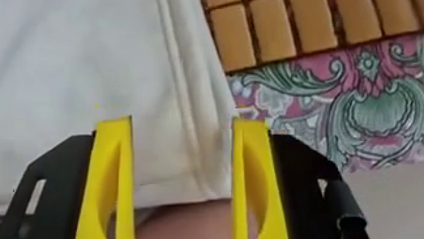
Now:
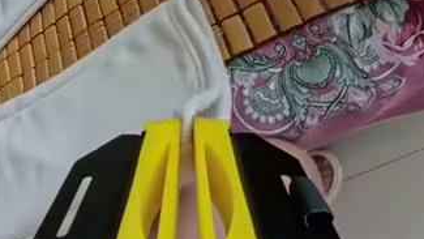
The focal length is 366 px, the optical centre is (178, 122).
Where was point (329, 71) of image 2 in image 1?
[400, 118]
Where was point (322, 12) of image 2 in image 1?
[414, 29]
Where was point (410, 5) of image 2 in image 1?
out of view
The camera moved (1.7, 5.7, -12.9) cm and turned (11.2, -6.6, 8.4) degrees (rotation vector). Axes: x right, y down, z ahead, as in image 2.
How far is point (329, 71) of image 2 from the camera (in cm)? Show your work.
In image 1: (400, 118)
Lens distortion: too large to triangulate
Depth ≈ 30.0 cm
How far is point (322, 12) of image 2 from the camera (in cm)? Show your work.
In image 1: (414, 29)
Lens distortion: too large to triangulate
Depth ≈ 29.5 cm
